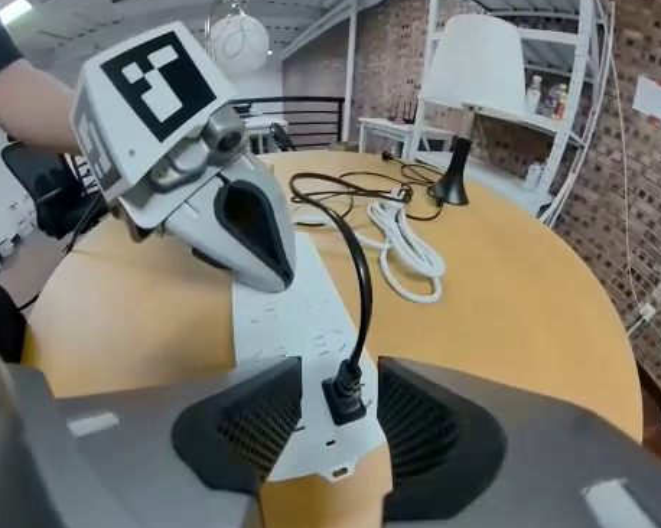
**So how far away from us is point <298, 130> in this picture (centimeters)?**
356.5 cm

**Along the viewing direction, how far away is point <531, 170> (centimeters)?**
88.3 cm

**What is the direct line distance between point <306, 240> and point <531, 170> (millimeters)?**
1401 mm

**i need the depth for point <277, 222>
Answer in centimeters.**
17.6 cm

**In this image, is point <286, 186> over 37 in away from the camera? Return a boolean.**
False

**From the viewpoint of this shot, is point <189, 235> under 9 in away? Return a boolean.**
True

